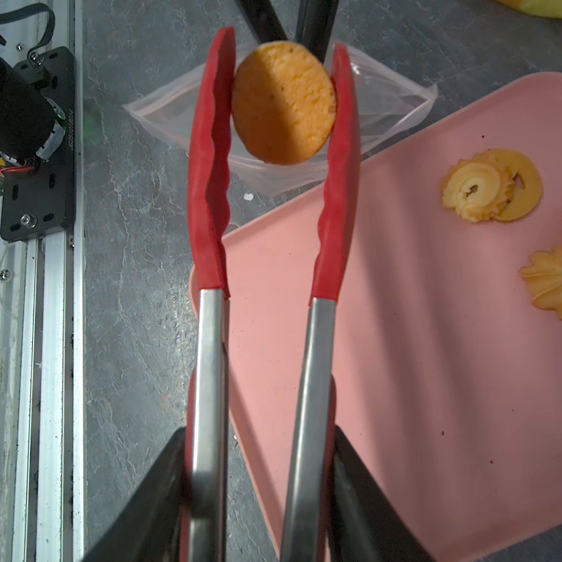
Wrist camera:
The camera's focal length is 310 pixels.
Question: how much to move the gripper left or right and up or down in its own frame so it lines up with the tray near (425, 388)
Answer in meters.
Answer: It's 0.102 meters right and 0.060 meters down in the gripper's frame.

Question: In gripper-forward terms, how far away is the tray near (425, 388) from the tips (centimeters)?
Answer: 8.3 centimeters from the fingertips.

